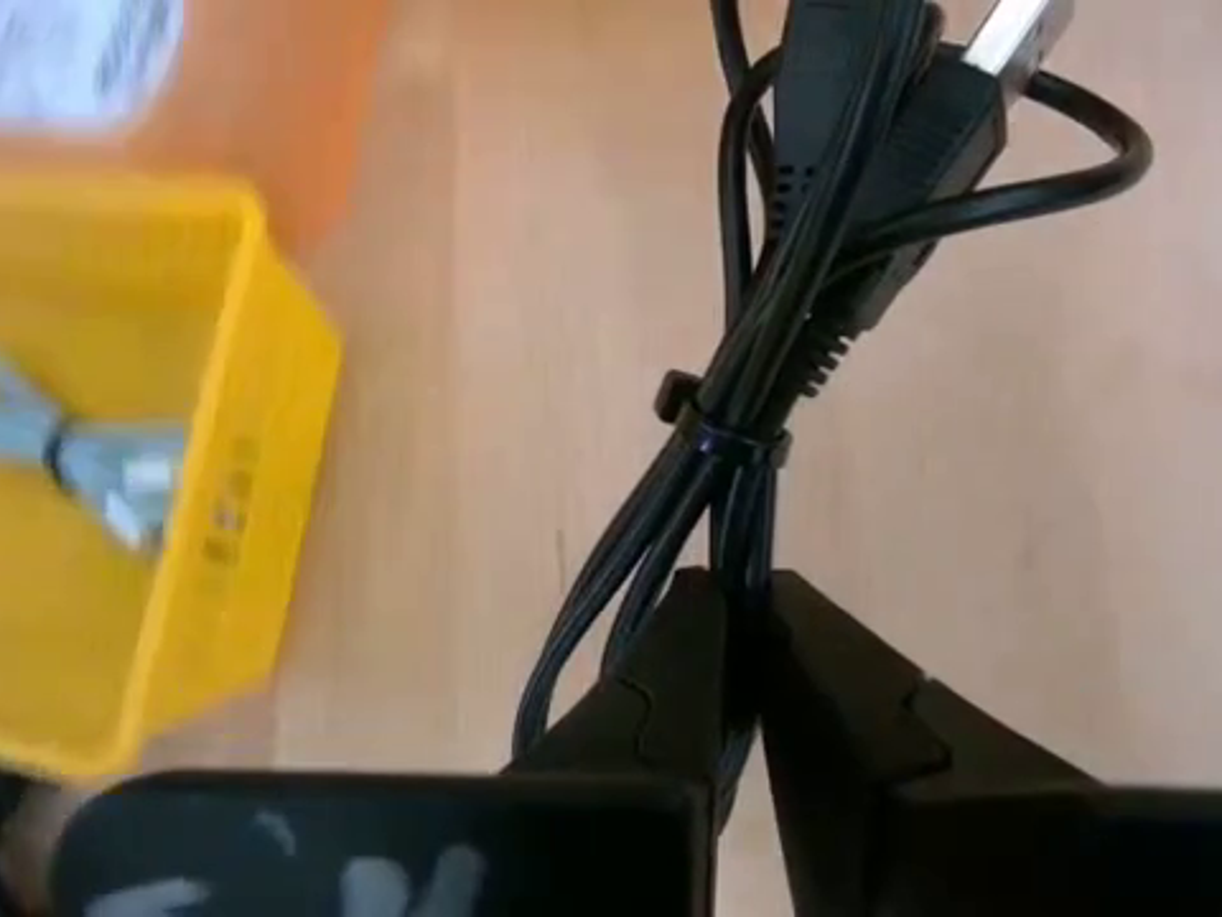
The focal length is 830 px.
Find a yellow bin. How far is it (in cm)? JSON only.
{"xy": [24, 645], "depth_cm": 19.8}
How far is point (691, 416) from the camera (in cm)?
9.7
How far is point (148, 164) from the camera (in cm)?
16.5
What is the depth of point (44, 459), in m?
0.20
